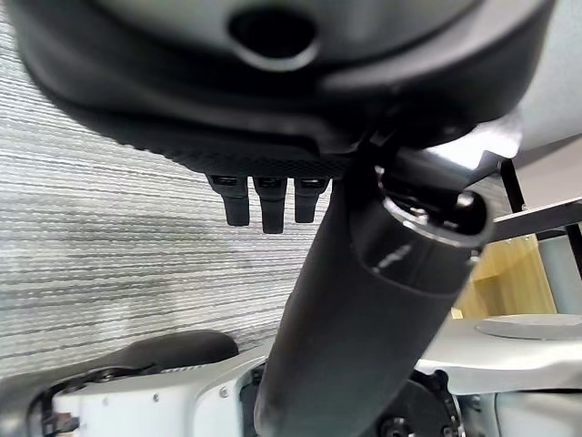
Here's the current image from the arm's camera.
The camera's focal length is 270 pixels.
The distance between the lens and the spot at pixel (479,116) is 0.055 meters.
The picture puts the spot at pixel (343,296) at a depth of 0.063 meters.
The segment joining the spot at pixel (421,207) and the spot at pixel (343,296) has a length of 0.027 meters.
